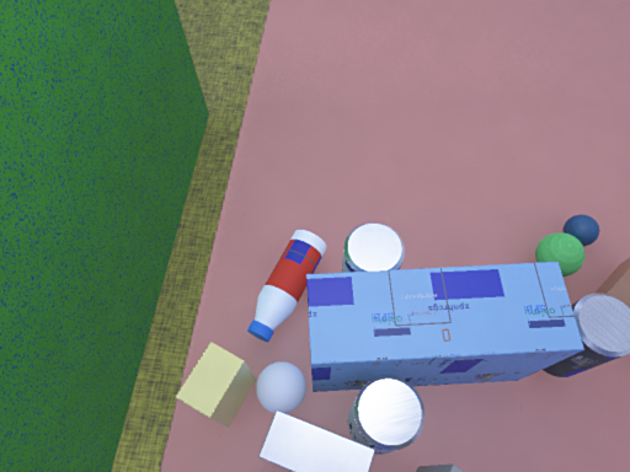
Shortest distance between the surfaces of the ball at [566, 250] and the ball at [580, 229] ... 6 mm
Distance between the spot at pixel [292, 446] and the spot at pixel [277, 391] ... 98 mm
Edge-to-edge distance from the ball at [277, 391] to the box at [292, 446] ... 8 mm
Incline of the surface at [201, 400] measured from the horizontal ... 0 deg
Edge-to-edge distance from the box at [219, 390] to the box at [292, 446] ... 55 mm
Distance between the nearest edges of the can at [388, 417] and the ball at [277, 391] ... 53 mm
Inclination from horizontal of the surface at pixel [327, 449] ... 0 deg
